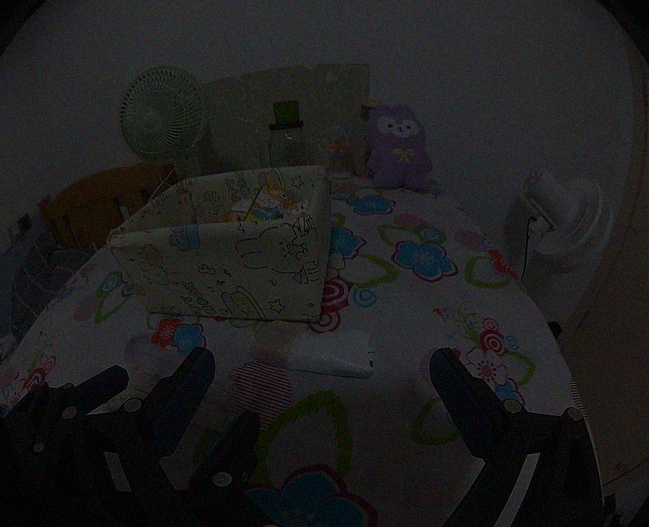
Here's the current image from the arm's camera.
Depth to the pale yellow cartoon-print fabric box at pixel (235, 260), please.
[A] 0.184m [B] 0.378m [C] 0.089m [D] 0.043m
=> A
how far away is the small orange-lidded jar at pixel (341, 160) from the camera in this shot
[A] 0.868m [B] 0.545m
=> B
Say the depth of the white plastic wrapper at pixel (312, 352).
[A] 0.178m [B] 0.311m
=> A
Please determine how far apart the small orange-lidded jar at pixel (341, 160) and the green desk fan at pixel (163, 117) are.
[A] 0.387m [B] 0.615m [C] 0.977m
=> A
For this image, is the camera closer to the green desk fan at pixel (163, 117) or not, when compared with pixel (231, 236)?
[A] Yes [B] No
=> B
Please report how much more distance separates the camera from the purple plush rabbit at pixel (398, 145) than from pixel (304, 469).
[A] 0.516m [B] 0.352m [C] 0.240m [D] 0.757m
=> B
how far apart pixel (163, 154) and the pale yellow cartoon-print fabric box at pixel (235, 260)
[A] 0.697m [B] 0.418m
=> B
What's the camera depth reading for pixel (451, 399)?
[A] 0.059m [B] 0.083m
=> B
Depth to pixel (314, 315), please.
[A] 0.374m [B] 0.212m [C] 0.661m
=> B
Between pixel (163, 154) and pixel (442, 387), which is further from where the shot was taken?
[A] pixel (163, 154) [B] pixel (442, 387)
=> A
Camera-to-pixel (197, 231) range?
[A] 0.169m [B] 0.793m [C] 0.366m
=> A
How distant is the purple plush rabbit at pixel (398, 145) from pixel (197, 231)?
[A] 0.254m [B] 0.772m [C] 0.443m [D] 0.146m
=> C
